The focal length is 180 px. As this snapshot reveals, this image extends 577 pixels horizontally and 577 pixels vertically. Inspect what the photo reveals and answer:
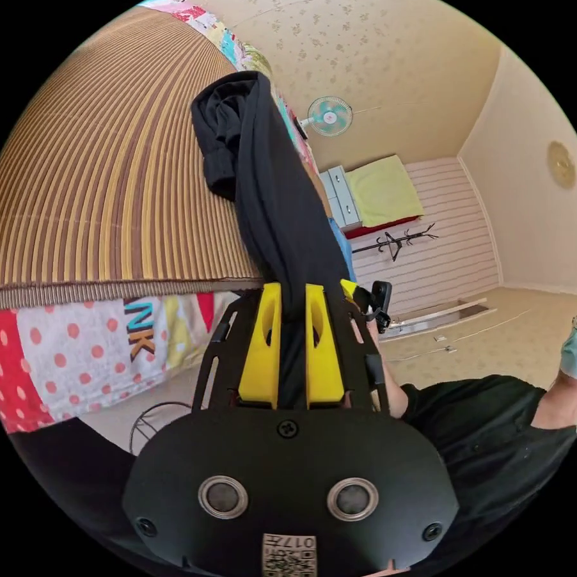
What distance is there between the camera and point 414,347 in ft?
4.924

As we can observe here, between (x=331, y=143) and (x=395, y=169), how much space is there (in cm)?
105.1

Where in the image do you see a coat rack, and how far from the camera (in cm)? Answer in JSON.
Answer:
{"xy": [396, 241], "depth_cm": 238.1}

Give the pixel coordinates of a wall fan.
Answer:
(328,117)

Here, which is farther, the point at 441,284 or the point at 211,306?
the point at 441,284

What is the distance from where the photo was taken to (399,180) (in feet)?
6.653

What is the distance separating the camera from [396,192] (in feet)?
6.832

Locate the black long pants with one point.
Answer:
(268,192)

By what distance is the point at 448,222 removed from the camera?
6.734 ft

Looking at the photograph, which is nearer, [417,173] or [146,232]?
[146,232]

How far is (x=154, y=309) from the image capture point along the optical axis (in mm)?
157

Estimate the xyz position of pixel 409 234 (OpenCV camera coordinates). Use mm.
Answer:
(1853, -837, 2339)

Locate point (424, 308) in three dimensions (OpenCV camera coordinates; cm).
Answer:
(216.3, 31.4, 238.0)

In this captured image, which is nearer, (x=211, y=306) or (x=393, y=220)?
(x=211, y=306)

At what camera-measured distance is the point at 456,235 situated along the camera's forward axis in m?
2.029

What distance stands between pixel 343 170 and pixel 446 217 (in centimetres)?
180.8

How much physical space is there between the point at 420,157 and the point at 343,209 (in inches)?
68.22

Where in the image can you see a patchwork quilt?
(82,352)

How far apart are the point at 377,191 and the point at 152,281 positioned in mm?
2841

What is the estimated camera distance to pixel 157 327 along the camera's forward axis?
160mm

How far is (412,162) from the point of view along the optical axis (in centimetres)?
209.7

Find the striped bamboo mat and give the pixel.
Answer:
(101,179)
